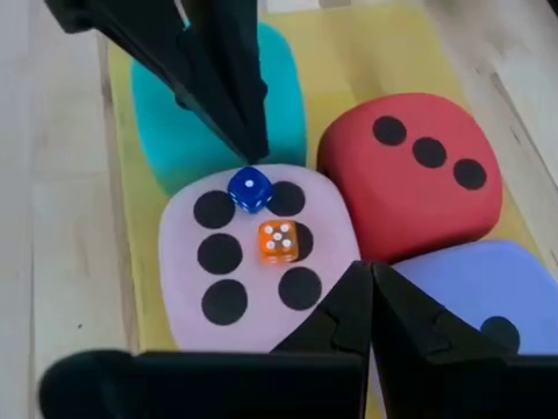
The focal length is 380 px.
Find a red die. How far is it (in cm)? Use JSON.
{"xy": [406, 157], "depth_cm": 17.9}
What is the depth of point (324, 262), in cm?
15.4
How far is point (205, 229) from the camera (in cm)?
15.4
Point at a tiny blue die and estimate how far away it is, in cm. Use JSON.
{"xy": [251, 186], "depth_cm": 15.1}
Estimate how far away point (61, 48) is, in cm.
27.2
